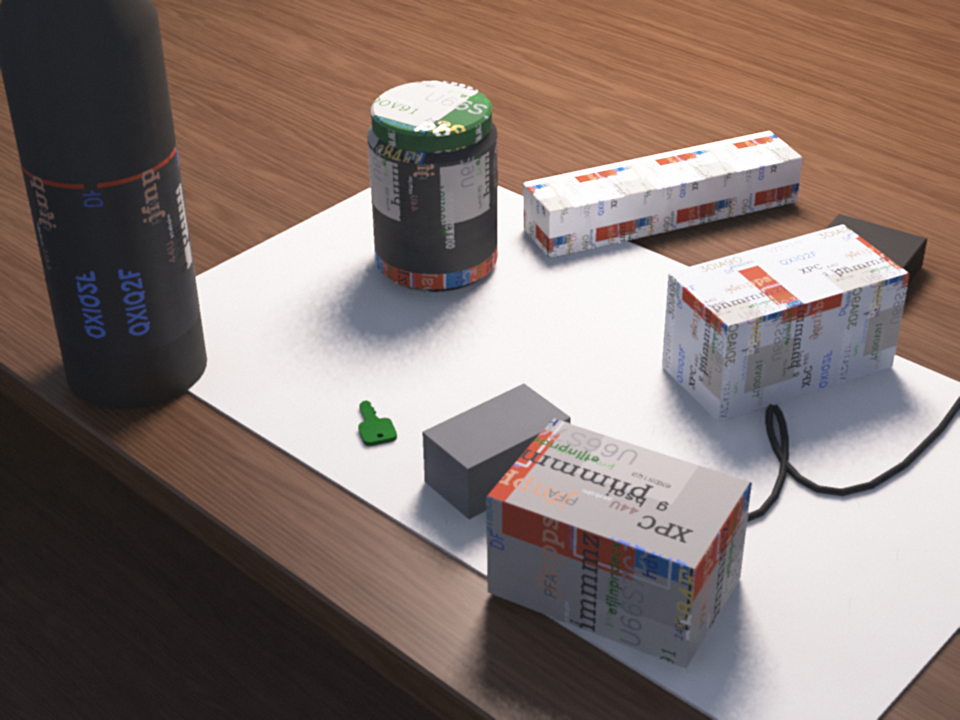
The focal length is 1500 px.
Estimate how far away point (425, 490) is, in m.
0.85
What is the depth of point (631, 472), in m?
0.76
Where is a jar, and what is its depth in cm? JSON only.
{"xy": [434, 185], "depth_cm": 96.4}
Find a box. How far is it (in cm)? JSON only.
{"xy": [782, 321], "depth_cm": 87.4}
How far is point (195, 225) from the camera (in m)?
1.10
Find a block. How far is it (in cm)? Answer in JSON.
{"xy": [483, 445], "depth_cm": 82.4}
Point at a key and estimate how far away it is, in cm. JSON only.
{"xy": [375, 427], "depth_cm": 89.1}
